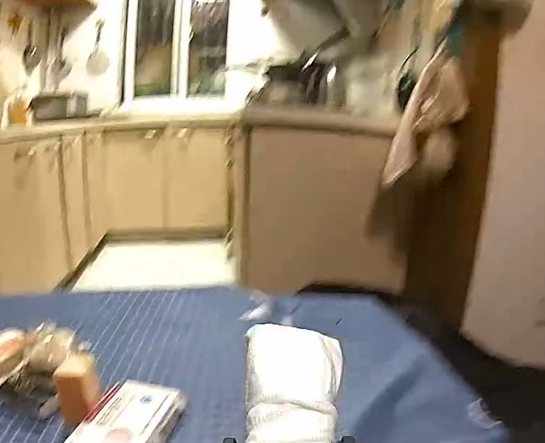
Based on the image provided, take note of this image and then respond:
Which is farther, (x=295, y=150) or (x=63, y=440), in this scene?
(x=295, y=150)

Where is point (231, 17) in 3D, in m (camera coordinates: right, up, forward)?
(-0.298, 1.484, 2.944)

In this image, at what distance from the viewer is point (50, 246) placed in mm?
1765

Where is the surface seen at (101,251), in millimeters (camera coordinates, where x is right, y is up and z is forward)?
(-1040, -143, 2571)

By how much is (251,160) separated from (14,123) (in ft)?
5.81

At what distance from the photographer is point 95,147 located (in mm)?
2460

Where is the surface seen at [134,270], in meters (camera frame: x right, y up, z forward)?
(-0.732, -0.235, 2.273)

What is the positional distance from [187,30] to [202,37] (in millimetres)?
120

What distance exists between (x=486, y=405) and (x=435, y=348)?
0.23 m

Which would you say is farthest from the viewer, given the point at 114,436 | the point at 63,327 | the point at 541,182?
the point at 541,182

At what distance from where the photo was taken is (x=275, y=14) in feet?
9.56

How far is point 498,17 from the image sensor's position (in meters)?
0.92

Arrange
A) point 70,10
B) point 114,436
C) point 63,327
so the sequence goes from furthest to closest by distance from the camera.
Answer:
point 70,10 → point 63,327 → point 114,436

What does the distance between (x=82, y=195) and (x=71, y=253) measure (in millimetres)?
355

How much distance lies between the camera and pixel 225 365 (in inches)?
16.72

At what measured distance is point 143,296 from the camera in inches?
23.06

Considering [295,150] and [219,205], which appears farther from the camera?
[219,205]

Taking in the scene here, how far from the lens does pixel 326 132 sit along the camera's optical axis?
1236 mm

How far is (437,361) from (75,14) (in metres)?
3.18

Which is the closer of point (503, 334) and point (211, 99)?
point (503, 334)

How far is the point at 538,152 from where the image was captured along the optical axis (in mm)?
1016

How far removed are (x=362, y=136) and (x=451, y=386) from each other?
893 millimetres

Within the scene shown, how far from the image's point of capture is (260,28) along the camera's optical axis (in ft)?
9.68
